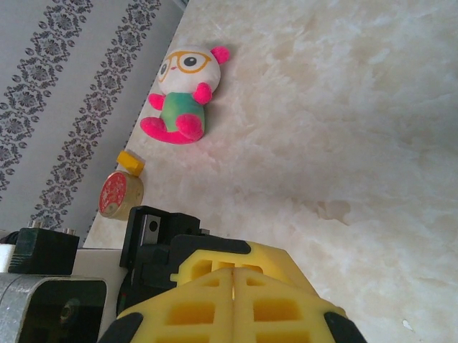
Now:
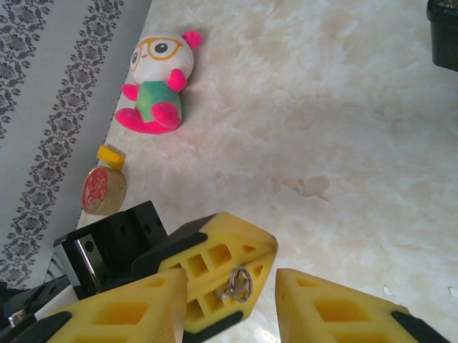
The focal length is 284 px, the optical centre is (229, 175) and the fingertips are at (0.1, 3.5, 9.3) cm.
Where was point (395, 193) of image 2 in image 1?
[419, 224]
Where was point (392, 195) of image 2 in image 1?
[416, 226]
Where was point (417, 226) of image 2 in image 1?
[441, 261]
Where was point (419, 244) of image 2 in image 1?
[443, 280]
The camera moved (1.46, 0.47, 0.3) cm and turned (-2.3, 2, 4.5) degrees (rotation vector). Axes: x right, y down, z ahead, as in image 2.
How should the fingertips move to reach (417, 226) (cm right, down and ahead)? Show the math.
Match in image 1: (441, 261)
Lens distortion: small, but the point shifts too little to triangulate reliably
Depth by eye ≈ 26.5 cm
Right of the camera ≈ 17.8 cm
Down from the camera ≈ 4.9 cm
Offset = (right, down, depth) - fingertips = (17.8, 4.9, 26.5) - (0.1, 3.5, 9.3) = (17.7, 1.4, 17.2) cm
If I closed now, would that point be between the fingertips? no
